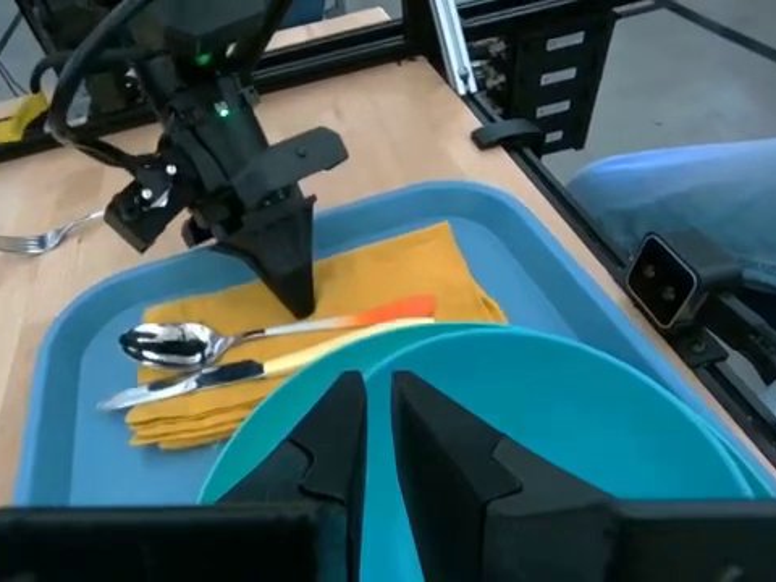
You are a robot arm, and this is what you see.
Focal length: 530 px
How do I reposition the tool tip sideways and up or down so it's aimed at the tray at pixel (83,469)? (in inches)
Answer:
Needs 6.0 inches left and 5.7 inches down to point at the tray.
Robot, is the yellow cloth napkin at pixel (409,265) under 7 inches from your finger tips? Reply YES or NO.
Answer:
NO
How far away along the pointing direction is the tray from the gripper fingertips? (in inches)
Answer:
Estimated 6.1 inches.
I need to center on the cream-handled knife. Shift left or right?
Answer:
For the cream-handled knife, it's left.
